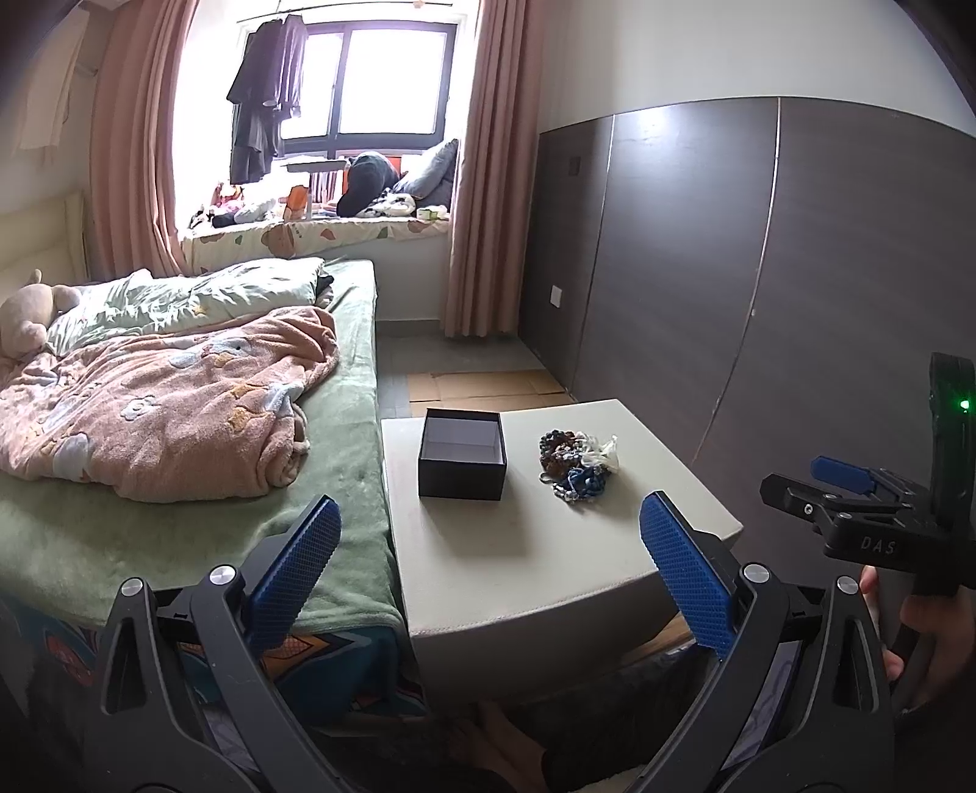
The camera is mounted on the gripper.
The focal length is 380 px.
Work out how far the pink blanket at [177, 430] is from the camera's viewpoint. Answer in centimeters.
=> 37.4 cm
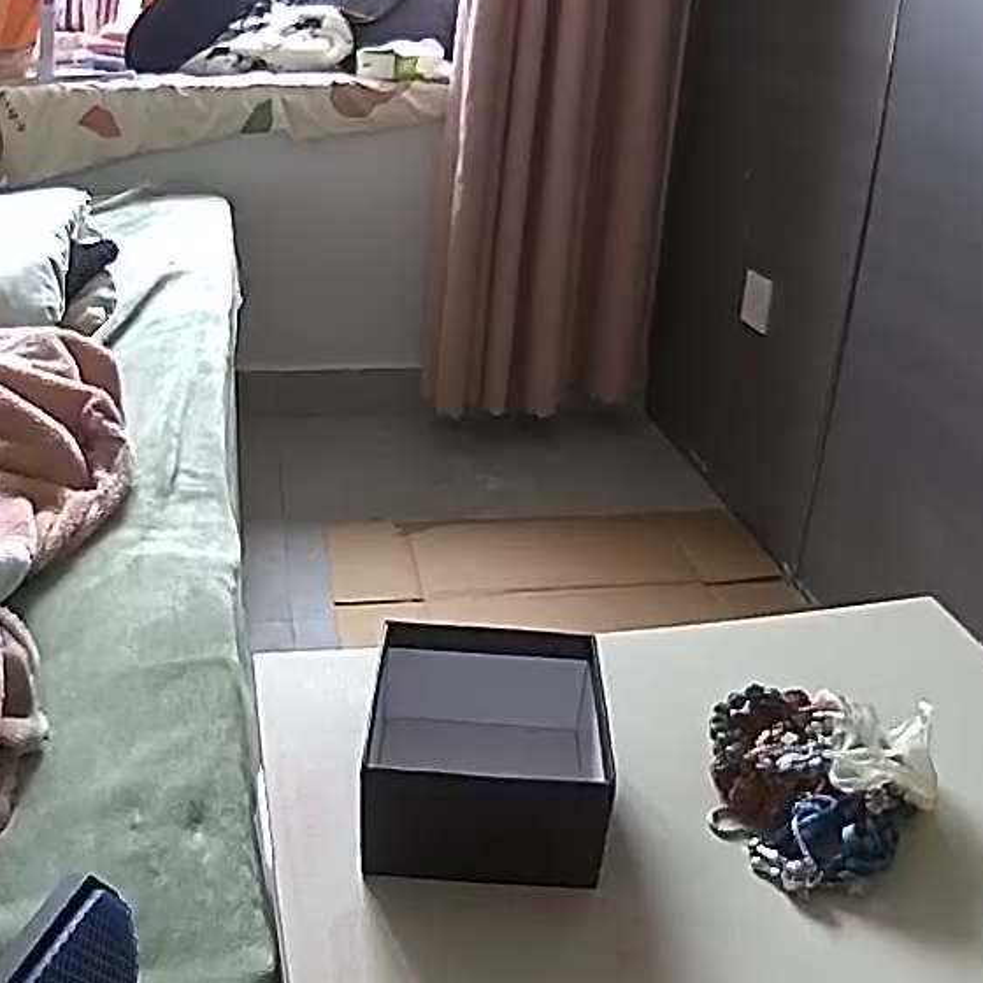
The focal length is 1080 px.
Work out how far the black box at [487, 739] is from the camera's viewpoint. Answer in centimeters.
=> 46.5 cm
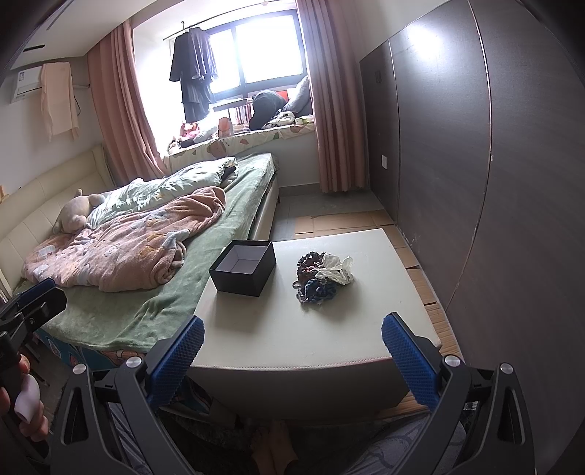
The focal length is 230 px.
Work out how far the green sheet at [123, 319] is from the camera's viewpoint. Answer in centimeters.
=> 43.1 cm
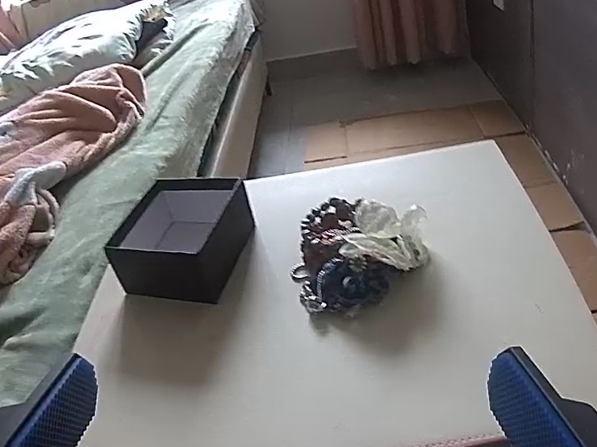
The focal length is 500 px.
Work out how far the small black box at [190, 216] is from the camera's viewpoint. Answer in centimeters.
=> 54.6 cm
